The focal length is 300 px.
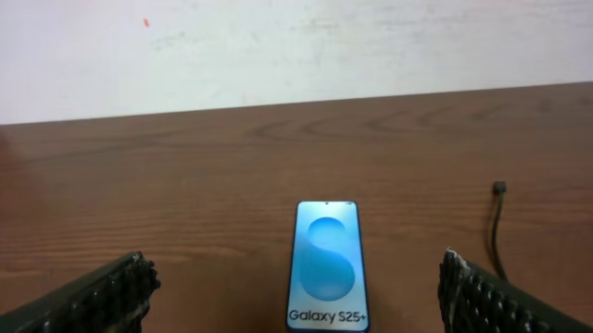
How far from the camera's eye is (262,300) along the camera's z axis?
0.29 m

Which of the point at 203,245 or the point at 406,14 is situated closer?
the point at 203,245

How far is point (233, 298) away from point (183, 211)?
0.14 m

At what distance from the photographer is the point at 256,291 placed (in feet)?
0.97

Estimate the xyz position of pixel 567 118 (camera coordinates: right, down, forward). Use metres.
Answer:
(0.467, -0.084, 0.518)

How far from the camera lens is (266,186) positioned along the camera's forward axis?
1.374 ft

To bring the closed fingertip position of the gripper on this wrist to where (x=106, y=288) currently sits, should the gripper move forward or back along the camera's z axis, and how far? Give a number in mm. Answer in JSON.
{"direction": "back", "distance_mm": 20}

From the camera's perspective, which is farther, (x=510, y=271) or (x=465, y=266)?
(x=510, y=271)

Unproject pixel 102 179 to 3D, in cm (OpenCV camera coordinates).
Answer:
(-29.3, 1.9, 44.5)

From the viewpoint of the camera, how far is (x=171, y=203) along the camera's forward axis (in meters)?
0.40

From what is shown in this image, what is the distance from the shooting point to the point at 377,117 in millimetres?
544

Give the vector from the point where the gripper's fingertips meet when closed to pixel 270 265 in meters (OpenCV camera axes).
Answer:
(-0.030, 0.071, 0.224)

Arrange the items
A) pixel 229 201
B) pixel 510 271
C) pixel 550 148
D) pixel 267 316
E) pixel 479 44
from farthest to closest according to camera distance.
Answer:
1. pixel 479 44
2. pixel 550 148
3. pixel 229 201
4. pixel 510 271
5. pixel 267 316

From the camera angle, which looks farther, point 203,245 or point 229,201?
point 229,201

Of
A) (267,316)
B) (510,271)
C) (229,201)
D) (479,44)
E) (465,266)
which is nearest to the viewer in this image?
(465,266)

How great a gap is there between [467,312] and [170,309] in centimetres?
28.2

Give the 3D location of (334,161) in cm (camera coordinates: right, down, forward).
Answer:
(5.4, -0.9, 45.4)

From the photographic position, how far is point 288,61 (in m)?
0.55

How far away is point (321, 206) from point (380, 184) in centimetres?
9.5

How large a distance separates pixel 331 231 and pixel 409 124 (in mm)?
281

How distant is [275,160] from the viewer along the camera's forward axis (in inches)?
18.24

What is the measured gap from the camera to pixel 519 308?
6.5 centimetres

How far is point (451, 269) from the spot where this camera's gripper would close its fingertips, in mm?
48

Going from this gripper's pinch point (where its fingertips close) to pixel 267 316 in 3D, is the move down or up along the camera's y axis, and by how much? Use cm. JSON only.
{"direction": "down", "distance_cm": 10.5}

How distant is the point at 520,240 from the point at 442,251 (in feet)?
0.29

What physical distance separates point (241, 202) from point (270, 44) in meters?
0.30

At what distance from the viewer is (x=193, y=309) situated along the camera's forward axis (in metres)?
0.29
